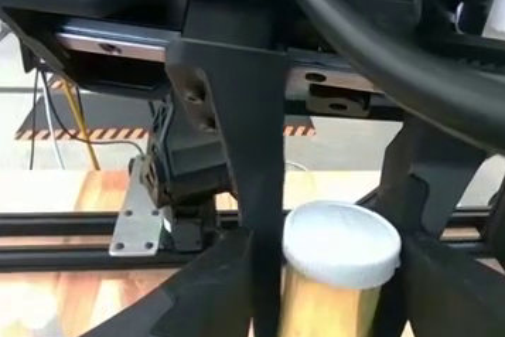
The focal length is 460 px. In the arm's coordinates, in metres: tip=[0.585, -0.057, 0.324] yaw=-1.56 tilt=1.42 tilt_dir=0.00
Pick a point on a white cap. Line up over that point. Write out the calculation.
White cap: pixel (341, 241)
Going straight down, the gripper lands at: (329, 248)
Gap right in the image ≈ 0.001 m
Gap up in the image ≈ -0.009 m
Image right, in the arm's axes = (cos(yaw), sin(yaw)) = (cos(-1.56), sin(-1.56)) = (0.011, -1.000)
Image up, in the arm's axes = (-sin(yaw), cos(yaw)) = (1.000, 0.011)
Move = gap right × image right + gap up × image up = 0.001 × (0.011, -1.000) + (-0.009) × (1.000, 0.011) = (-0.009, -0.001) m
Goal = tip + move = (0.585, -0.057) + (-0.009, -0.001) = (0.576, -0.058) m
Length of the move = √((-0.009)² + (-0.001)²) = 0.009 m
Lined up before moving (within 0.02 m)? 0.009 < 0.02, so yes
